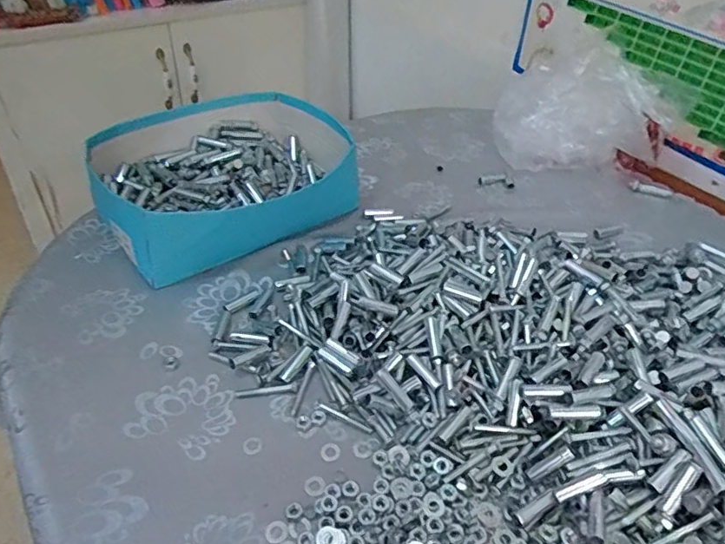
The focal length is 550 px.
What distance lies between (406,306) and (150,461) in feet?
0.861

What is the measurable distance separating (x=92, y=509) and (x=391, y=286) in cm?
31.4

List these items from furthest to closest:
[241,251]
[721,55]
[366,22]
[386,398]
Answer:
[366,22]
[721,55]
[241,251]
[386,398]

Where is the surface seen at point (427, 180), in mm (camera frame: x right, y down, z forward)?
(93, -132, 788)

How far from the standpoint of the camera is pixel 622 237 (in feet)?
2.294

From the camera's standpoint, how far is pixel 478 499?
0.424 meters

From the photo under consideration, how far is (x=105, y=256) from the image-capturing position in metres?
0.627

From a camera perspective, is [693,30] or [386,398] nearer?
[386,398]

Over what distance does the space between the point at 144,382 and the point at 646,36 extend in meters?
0.803

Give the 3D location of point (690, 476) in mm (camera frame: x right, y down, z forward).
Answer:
(232, 145, 391)

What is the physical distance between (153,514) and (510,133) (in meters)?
0.665

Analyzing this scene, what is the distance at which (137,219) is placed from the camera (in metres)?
0.544

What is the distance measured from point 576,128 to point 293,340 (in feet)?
1.670

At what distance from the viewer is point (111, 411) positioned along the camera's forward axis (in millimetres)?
465

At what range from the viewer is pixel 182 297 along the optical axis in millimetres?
577

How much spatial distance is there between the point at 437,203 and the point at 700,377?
1.243 ft

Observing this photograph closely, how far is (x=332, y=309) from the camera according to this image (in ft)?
1.790

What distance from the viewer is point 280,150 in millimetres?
761

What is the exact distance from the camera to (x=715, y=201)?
2.637 ft

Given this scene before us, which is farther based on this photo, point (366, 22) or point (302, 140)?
point (366, 22)

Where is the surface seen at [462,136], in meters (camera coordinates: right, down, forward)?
(0.161, -0.218, 0.887)

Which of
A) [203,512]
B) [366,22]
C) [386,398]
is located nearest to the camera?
[203,512]

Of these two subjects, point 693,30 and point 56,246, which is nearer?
point 56,246
